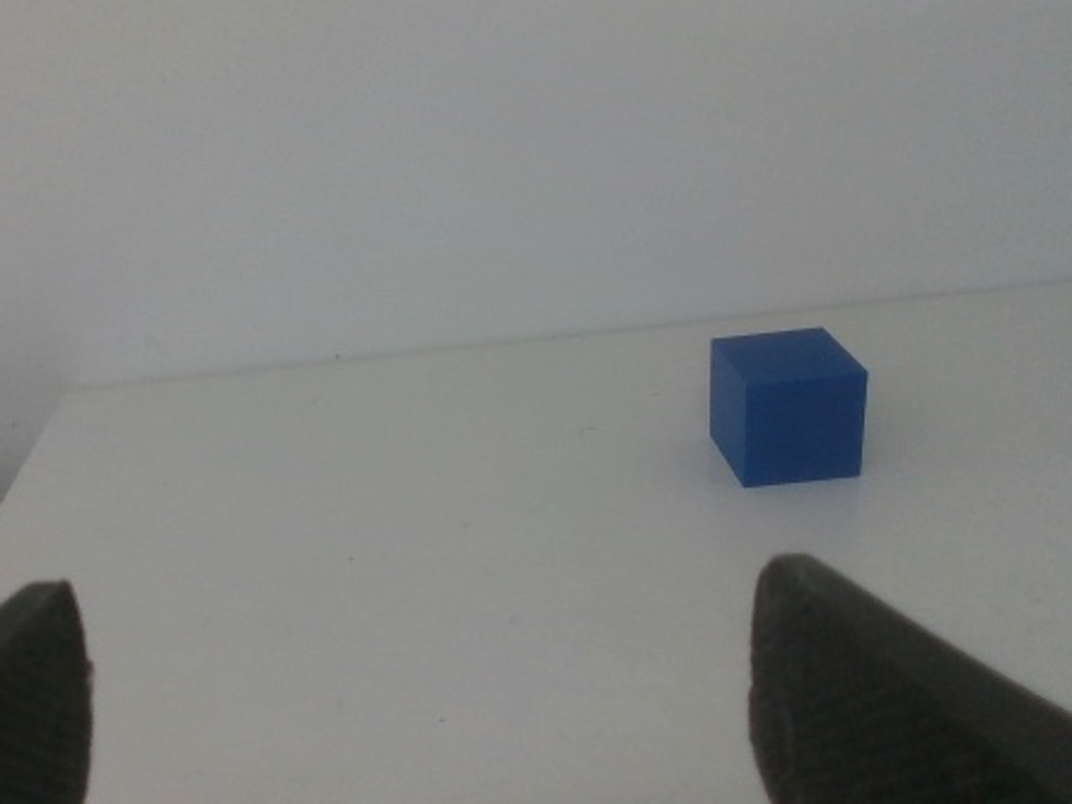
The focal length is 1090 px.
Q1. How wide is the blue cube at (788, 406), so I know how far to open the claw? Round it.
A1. around 7 cm

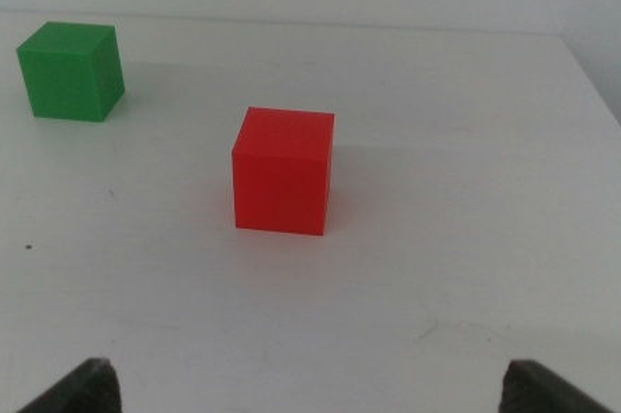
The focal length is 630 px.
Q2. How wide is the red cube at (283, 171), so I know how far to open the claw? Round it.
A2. around 5 cm

